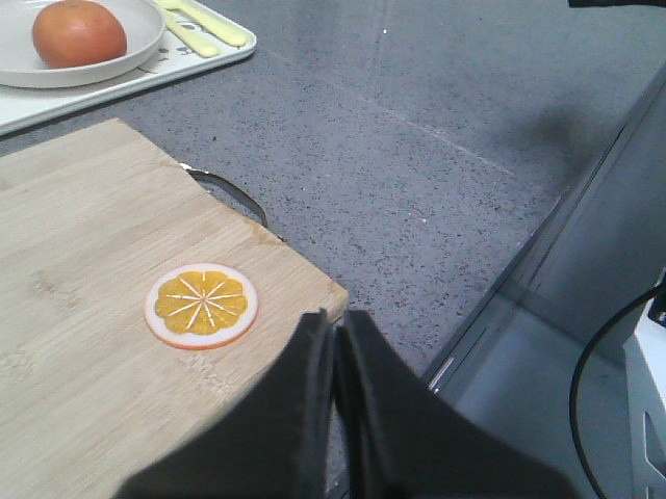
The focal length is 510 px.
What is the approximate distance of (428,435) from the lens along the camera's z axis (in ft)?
0.230

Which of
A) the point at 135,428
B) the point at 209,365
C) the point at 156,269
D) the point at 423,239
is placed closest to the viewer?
the point at 135,428

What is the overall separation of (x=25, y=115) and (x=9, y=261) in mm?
155

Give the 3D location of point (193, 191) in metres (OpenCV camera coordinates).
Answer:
(-0.094, -0.023, 0.340)

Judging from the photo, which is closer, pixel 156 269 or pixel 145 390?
pixel 145 390

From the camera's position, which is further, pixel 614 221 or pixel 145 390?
pixel 614 221

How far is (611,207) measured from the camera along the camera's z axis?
1.046m

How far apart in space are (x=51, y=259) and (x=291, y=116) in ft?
0.783

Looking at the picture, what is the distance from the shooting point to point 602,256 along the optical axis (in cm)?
112.5

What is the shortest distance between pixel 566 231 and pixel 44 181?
107.8 centimetres

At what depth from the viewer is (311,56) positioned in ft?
1.813

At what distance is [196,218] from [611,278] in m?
1.086

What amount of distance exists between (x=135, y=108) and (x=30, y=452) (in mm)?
299

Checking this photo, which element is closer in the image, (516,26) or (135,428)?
(135,428)

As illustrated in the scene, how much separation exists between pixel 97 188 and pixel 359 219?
0.175 metres

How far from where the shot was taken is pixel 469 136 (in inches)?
18.50

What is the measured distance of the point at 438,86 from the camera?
0.537m

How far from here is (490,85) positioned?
0.554 m

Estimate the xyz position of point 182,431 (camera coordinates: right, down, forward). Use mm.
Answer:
(-66, 90, 226)

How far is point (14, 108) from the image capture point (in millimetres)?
409

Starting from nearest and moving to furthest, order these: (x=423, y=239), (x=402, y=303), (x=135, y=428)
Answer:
(x=135, y=428) < (x=402, y=303) < (x=423, y=239)

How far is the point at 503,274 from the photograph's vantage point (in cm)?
34.8

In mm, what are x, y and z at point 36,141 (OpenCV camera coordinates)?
(-222, -63, 385)
